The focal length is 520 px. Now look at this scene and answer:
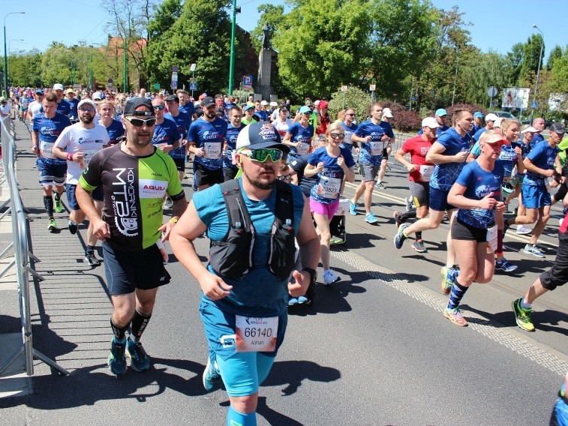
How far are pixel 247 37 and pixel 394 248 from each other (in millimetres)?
75003

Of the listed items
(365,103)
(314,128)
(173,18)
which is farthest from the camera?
(173,18)

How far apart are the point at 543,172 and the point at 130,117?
6933mm

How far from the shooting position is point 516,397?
13.5 ft

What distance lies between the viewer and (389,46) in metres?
47.3

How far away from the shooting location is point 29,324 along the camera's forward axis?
385cm

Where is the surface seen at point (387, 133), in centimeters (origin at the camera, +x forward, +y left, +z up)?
(1144, -230, 176)

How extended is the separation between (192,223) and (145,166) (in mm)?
1173

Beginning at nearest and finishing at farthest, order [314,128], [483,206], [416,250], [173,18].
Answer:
1. [483,206]
2. [416,250]
3. [314,128]
4. [173,18]

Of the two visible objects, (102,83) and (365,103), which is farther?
(102,83)

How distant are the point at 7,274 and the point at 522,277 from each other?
6.82m

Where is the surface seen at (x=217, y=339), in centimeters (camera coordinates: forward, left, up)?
(293, 38, -72)

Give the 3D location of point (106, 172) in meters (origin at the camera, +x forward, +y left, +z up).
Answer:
(3.88, 1.34, 0.30)

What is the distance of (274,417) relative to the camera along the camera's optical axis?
12.1ft

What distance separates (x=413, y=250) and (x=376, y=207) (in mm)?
3456

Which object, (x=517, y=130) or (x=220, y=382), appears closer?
(x=220, y=382)

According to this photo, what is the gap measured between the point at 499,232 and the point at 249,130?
434cm

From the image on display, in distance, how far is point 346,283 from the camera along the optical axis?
662 centimetres

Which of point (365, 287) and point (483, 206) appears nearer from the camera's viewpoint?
point (483, 206)

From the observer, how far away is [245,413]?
2805mm

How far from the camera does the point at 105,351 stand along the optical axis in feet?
14.9

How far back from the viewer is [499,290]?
265 inches

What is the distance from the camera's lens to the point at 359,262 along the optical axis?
7573 mm
